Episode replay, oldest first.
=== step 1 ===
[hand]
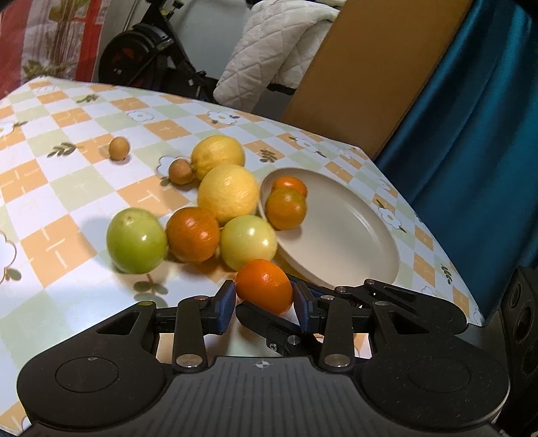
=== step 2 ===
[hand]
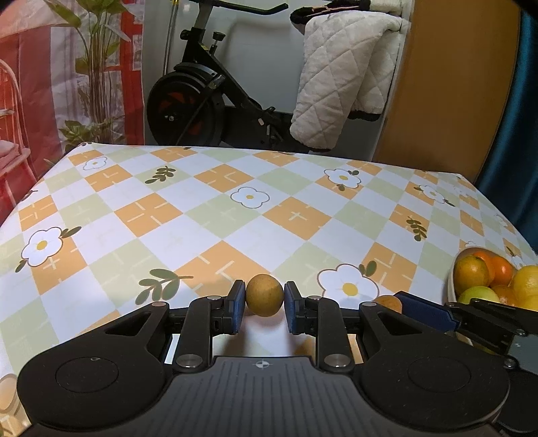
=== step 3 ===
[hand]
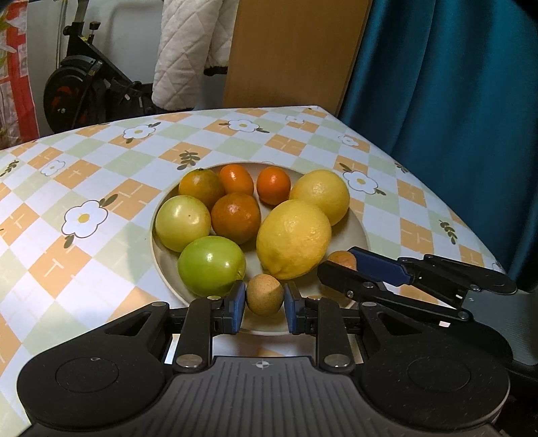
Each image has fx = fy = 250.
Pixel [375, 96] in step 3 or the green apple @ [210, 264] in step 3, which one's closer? The green apple @ [210, 264] in step 3
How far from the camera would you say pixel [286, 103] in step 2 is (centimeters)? 116.3 centimetres
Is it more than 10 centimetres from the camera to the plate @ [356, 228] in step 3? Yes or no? Yes
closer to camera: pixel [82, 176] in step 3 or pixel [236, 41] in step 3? Pixel [82, 176] in step 3
